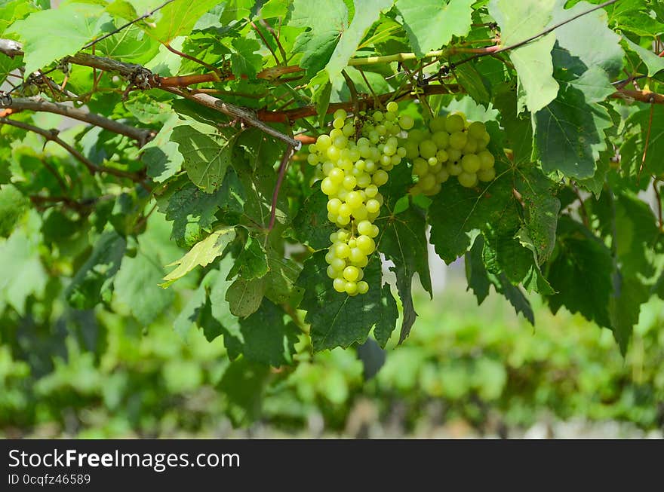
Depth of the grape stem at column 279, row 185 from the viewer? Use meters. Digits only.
1.21
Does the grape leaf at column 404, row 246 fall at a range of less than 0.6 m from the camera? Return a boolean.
false
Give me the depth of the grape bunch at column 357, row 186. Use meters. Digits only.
1.17
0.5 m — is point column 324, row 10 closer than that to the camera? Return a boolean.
false
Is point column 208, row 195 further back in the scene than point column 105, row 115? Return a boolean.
false
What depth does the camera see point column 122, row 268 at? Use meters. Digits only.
1.66
